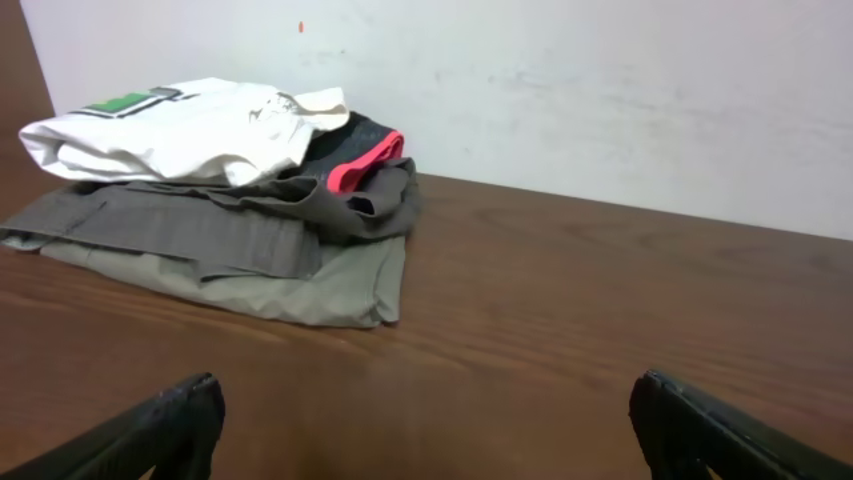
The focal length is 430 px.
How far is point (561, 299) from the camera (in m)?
0.410
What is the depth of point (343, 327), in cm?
33.8
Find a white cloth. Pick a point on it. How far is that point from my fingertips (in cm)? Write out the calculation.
Where the fingertips would meet: pixel (425, 394), depth ≈ 9.5 cm
White cloth: pixel (203, 131), depth ≈ 34.2 cm
Ahead = object depth − fingertip depth = 34.2 − 9.5 = 24.7 cm
Right of the fingertips ≈ -17.9 cm
Down from the fingertips ≈ -12.1 cm
Distance = √(ahead² + right² + down²) = √(24.7² + (-17.9)² + (-12.1)²) = 32.8 cm
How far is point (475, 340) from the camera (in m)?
0.347
